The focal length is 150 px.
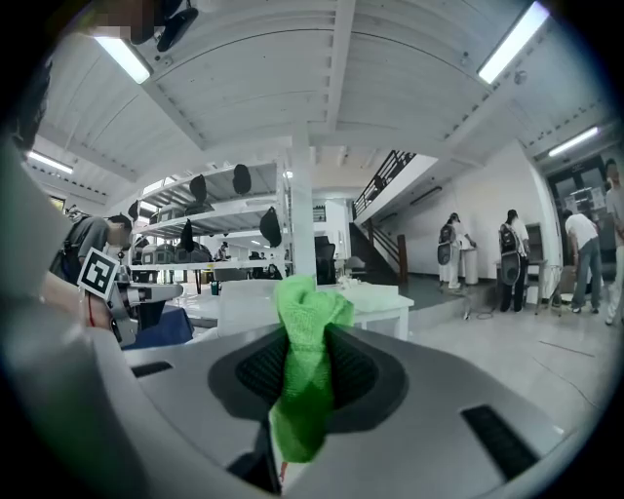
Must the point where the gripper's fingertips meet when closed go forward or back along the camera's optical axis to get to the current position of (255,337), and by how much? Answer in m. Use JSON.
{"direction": "back", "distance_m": 0.031}

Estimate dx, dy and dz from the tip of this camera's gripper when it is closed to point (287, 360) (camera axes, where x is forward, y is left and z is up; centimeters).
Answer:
(-1.8, 1.2, -2.4)

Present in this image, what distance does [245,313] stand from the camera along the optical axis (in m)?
0.896

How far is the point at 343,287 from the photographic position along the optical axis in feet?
3.649

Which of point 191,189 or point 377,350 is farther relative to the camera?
point 191,189

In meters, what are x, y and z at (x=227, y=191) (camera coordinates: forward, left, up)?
(1.483, 1.006, 0.687)

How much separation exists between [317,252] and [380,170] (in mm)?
4134

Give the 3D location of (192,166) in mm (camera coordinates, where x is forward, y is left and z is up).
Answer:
(1805, 2019, 1402)

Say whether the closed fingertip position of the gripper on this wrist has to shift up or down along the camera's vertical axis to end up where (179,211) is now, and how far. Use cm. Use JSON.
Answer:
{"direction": "up", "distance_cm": 47.6}

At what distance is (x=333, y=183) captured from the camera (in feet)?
22.023

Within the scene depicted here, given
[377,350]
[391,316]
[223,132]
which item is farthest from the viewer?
[223,132]

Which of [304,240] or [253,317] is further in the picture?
[304,240]

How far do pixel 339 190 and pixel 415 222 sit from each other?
13.063ft

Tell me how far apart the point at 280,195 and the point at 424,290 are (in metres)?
3.103

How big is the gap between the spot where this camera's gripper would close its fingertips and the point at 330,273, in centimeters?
212.2

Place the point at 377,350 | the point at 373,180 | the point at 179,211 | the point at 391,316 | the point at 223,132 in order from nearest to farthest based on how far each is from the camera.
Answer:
the point at 377,350 → the point at 391,316 → the point at 179,211 → the point at 223,132 → the point at 373,180

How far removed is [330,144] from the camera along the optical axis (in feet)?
5.918

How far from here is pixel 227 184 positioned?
52.73 inches

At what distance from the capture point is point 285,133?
5.390 feet

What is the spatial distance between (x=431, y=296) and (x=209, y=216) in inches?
126.38

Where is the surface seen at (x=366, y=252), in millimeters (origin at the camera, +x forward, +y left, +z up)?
(4550, -1643, -66)

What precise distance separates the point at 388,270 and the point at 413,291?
1.344m

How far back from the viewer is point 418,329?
156.2cm

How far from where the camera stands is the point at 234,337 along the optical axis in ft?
0.237

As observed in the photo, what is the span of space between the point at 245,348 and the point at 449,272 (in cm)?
378.9

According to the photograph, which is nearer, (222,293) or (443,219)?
(222,293)

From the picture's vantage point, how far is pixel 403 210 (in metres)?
4.663
